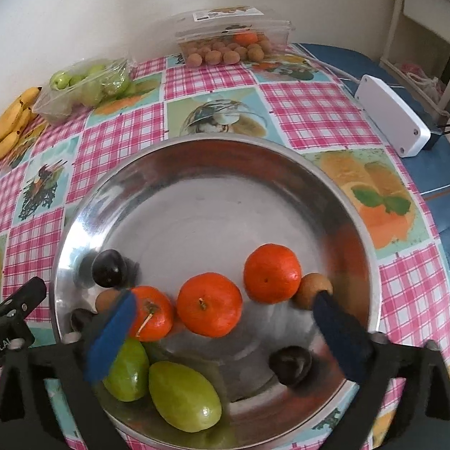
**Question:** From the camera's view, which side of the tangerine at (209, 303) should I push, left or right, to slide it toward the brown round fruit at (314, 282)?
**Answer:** left

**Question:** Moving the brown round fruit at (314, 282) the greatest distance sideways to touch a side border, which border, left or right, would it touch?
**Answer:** left

